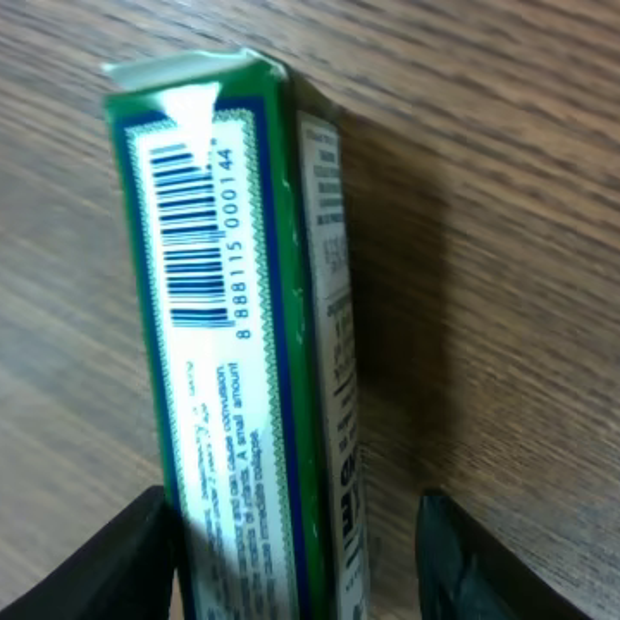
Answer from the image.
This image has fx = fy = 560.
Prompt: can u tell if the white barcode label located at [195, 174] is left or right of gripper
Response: Left, judging by the image.

